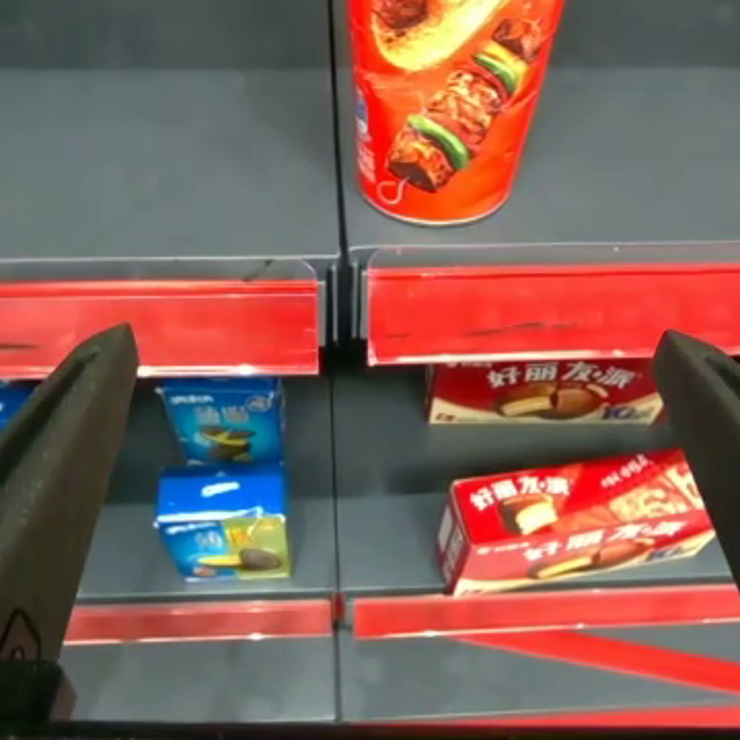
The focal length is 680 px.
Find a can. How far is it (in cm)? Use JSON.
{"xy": [449, 54], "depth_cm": 21.7}
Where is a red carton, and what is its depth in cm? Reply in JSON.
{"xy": [545, 525], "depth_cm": 51.1}
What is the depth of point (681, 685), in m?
0.842
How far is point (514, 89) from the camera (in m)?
0.227
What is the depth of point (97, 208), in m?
0.277
